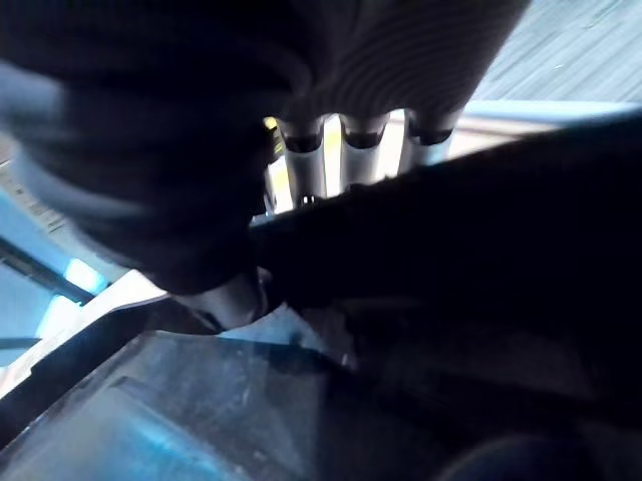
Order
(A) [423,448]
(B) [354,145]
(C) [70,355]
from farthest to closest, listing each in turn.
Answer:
(C) [70,355] > (B) [354,145] > (A) [423,448]

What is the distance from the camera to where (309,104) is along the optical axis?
0.243 feet

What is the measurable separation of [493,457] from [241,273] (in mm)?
84

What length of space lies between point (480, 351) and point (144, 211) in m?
0.107

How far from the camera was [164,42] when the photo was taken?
4.4 cm

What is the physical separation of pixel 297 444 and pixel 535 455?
0.067 m

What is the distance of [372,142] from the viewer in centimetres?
11.3

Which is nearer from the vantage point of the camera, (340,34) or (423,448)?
(340,34)

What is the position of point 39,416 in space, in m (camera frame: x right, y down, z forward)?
(-0.153, 0.092, 0.181)

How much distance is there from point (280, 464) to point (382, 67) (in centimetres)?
11.8

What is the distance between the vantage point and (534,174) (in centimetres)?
7.9

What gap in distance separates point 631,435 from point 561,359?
24 mm

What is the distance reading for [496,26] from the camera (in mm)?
63

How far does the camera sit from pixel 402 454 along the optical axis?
0.294ft

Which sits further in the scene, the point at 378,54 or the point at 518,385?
the point at 518,385

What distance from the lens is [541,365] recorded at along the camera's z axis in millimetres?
97

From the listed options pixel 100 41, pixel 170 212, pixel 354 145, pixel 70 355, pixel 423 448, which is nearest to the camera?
pixel 100 41

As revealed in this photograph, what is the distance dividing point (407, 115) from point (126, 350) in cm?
21.0

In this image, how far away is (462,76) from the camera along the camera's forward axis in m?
0.071

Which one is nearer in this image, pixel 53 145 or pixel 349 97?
pixel 53 145

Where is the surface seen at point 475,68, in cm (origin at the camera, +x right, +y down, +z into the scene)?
(3.8, -4.2, 7.0)

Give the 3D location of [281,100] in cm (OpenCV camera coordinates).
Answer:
(-0.5, -3.0, 6.0)

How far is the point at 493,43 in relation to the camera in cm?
6.4
